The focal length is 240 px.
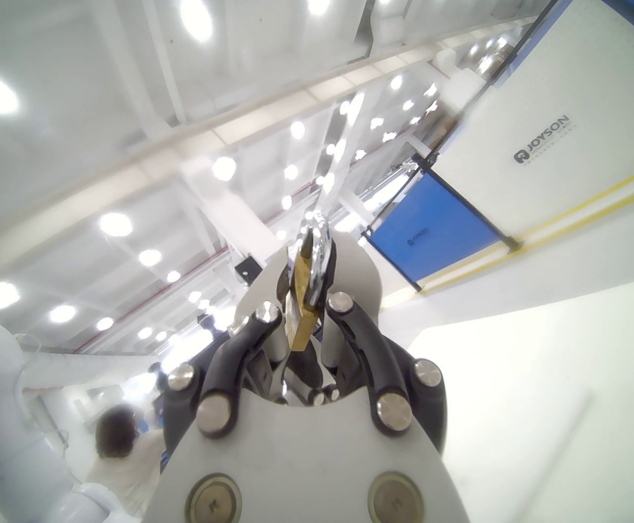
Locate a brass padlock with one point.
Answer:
[298, 312]

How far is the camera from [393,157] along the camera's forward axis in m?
5.747

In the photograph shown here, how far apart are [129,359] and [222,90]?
5.425 metres

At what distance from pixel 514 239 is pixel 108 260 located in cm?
466.2

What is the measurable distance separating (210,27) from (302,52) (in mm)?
1257

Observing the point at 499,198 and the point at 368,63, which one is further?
the point at 368,63

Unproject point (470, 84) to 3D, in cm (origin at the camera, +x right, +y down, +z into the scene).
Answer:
(303.4, -311.8, 416.7)

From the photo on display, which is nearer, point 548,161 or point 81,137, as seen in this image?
point 548,161

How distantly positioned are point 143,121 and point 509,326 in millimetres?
3202

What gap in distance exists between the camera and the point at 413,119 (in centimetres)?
524.8

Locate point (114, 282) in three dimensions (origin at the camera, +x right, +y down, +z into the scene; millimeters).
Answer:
(-2905, 453, 3513)

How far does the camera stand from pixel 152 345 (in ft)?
18.100

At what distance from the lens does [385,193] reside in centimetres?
554.1

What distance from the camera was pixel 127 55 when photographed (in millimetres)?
1890

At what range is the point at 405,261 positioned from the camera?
3213mm

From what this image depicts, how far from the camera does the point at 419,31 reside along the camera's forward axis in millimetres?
3810

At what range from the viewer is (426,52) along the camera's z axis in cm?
377.9

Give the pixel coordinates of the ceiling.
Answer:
[149,99]

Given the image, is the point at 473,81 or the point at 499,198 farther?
the point at 473,81
